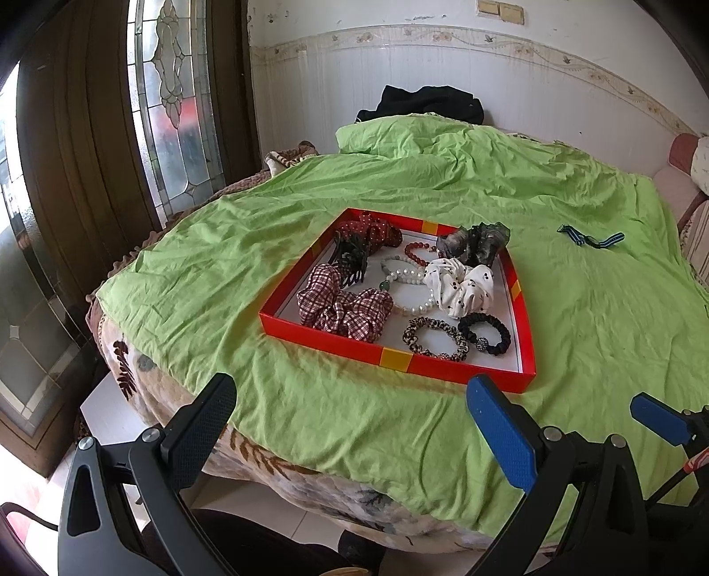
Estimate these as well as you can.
- Give the depth of the patterned blanket seen at 146,368 relative to the camera.
- 26.3 centimeters
- Compared with the white dotted scrunchie seen at 461,284, is the shallow red tray seen at 337,344 closer to the camera? Write 1 for yes and 0 for no.
- 1
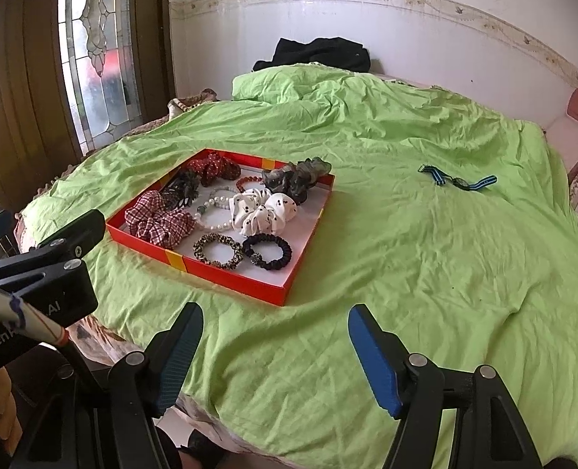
- Give the depth of the plaid scrunchie seen at 158,218 relative to the camera.
- 30.4 centimeters
- Compared with the red tray seen at 246,281, is the white dotted scrunchie seen at 263,209 closer to the camera? Write 1 for yes and 0 for no.
- 0
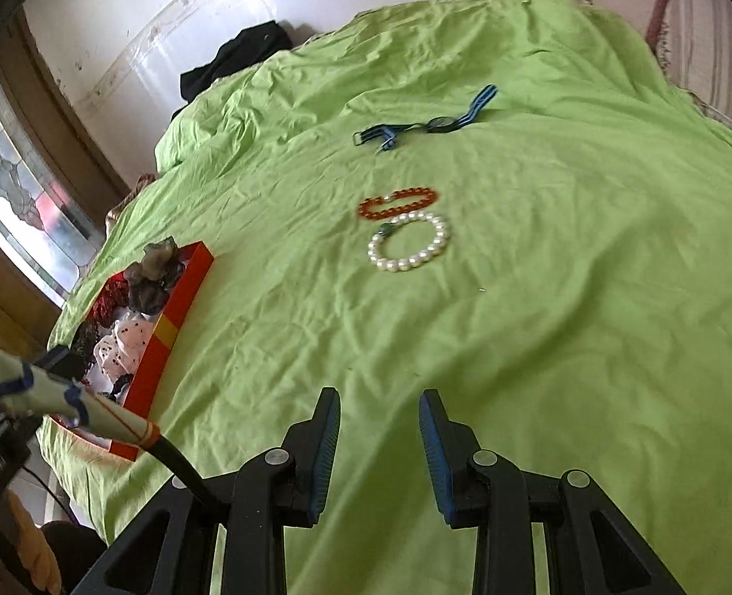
- Give the depth of the point at 418,451 relative to the camera.
- 14.9 centimeters
- Compared with the blue striped watch seen at 430,125, is the red-rimmed tray seen at 178,311 closer to the camera? Write 1 for yes and 0 for no.
- 1
